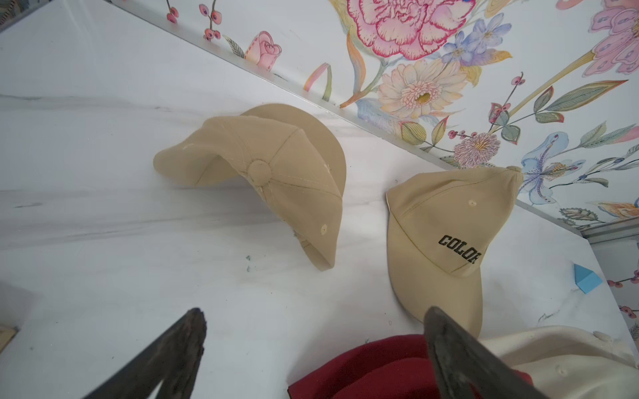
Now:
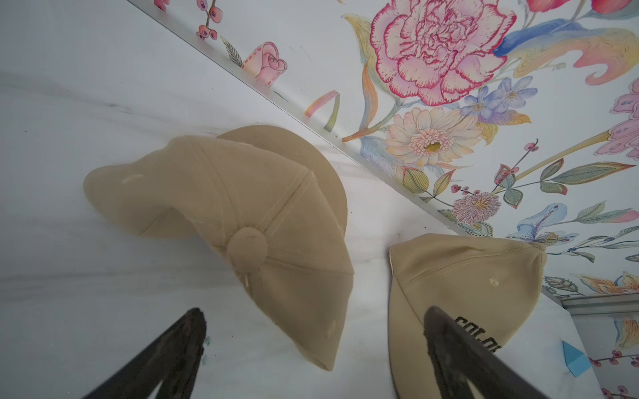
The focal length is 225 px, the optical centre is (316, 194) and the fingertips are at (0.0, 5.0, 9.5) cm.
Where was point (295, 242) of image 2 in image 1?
[290, 170]
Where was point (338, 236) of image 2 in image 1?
[322, 169]
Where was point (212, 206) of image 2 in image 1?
[236, 151]
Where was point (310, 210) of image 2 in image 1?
[298, 152]
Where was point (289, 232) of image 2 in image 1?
[285, 164]
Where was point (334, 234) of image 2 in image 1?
[320, 167]
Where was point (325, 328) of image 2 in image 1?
[319, 227]
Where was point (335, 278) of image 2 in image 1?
[321, 194]
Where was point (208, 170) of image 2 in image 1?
[231, 133]
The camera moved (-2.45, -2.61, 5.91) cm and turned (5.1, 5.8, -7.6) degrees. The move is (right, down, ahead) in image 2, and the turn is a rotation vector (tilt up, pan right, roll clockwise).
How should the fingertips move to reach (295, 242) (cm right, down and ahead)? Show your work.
Match in image 1: (290, 170)
Lens distortion: small, but non-square pixels can throw off triangulation
Estimated depth ~ 10.3 cm
Right of the camera = (x - centre x) * depth / focal length = (295 - 316) * 10.3 / 225 = -1.0 cm
Down from the camera = (y - centre y) * depth / focal length = (242 - 194) * 10.3 / 225 = 2.2 cm
From the fingertips = (right, down, depth) - fingertips = (-1.0, 2.2, 10.3) - (0.0, 5.0, 9.5) = (-1.0, -2.8, 0.8) cm
Between the fingers? no
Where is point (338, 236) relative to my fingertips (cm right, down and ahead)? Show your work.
Match in image 1: (322, 169)
Lens distortion: small, but non-square pixels can throw off triangulation
Estimated depth ~ 13.1 cm
Right of the camera = (x - centre x) * depth / focal length = (338 - 316) * 13.1 / 225 = 1.3 cm
Down from the camera = (y - centre y) * depth / focal length = (236 - 194) * 13.1 / 225 = 2.4 cm
From the fingertips = (right, down, depth) - fingertips = (1.3, 2.4, 13.1) - (0.0, 5.0, 9.5) = (1.3, -2.6, 3.6) cm
Between the fingers? no
